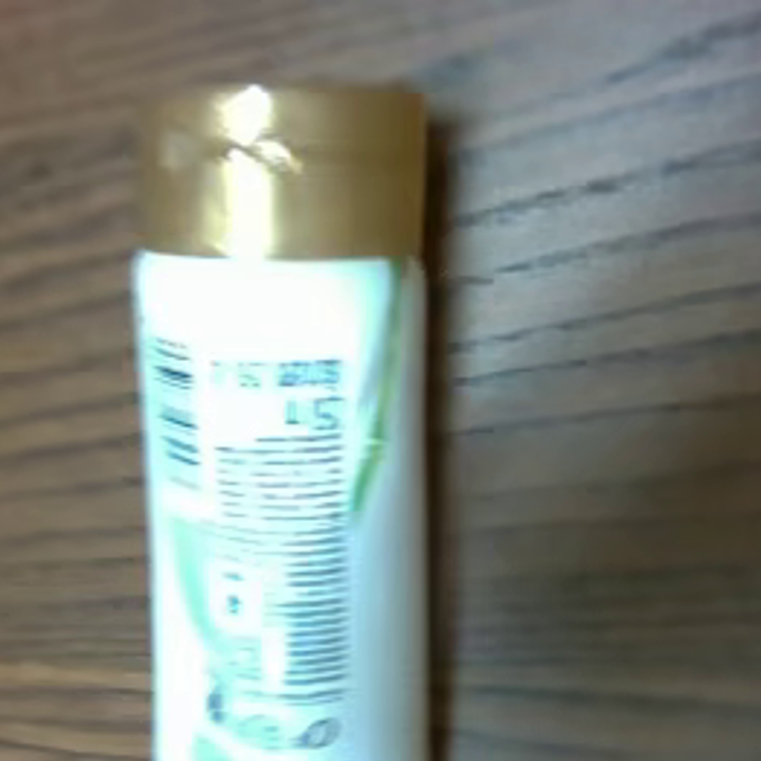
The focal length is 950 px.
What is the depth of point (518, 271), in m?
0.174
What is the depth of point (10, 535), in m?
0.226
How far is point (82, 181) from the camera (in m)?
0.198
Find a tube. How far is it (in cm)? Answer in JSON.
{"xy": [280, 277], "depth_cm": 14.6}
